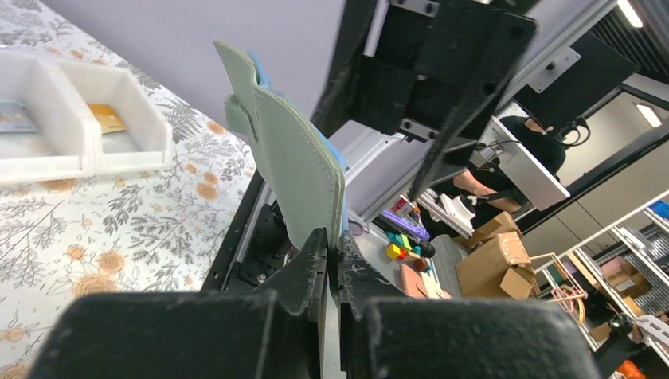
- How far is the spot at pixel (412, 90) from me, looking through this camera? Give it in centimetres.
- 24.4 cm
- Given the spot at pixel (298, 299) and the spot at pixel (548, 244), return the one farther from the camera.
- the spot at pixel (548, 244)
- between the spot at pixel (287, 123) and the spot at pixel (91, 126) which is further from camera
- the spot at pixel (91, 126)
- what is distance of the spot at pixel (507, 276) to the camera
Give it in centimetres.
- 286.0 cm
